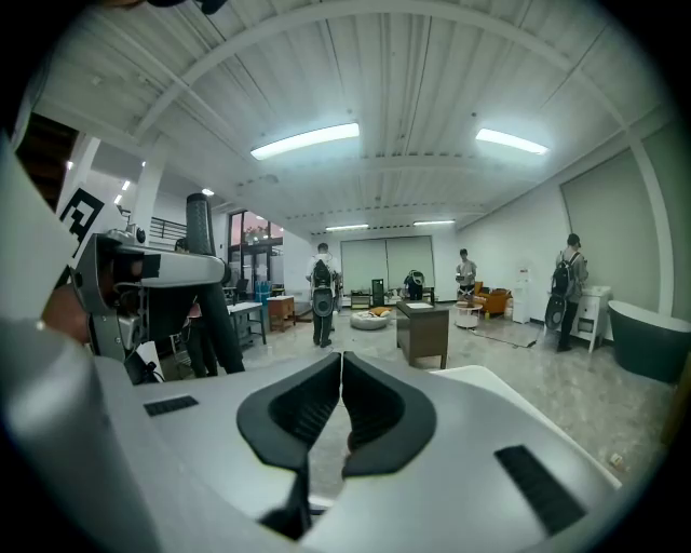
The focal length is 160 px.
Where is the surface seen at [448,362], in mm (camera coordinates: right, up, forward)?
(1382, -1165, 1811)

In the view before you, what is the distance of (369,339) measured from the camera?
116.21 inches

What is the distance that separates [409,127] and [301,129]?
1285 millimetres

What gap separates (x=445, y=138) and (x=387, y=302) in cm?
515.8

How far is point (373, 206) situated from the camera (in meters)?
4.01

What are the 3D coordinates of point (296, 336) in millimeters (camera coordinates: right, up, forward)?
(-1027, -1317, 3299)

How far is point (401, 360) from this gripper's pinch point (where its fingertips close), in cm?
240.5

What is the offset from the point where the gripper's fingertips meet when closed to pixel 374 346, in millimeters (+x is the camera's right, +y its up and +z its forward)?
(511, -1166, 2533)

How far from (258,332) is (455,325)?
426.7cm

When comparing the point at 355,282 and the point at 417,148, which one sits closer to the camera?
the point at 417,148

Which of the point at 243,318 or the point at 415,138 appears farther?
the point at 243,318

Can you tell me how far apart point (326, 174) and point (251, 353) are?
313.1cm

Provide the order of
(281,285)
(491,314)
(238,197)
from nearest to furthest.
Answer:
(238,197) → (491,314) → (281,285)

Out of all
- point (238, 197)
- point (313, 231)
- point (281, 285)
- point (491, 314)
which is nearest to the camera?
point (238, 197)

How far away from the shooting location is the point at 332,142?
5.816ft

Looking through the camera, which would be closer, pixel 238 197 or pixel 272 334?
pixel 238 197

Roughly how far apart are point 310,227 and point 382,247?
2.73 meters

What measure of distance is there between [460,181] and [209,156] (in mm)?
4261

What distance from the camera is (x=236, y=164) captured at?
74.49 inches

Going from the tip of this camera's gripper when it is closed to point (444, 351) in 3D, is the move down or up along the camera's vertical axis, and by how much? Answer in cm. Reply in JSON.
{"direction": "down", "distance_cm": 86.0}

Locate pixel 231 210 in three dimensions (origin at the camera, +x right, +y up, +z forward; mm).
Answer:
(-5935, 3405, 7296)

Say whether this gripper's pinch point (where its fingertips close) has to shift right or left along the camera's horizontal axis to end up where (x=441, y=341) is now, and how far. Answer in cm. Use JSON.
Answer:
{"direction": "right", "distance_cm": 113.4}

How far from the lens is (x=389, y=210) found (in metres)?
4.06

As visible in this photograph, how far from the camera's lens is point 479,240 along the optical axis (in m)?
4.10

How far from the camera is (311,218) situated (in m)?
4.46

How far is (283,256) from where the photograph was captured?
661.1cm

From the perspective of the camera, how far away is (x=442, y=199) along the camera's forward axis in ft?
11.28
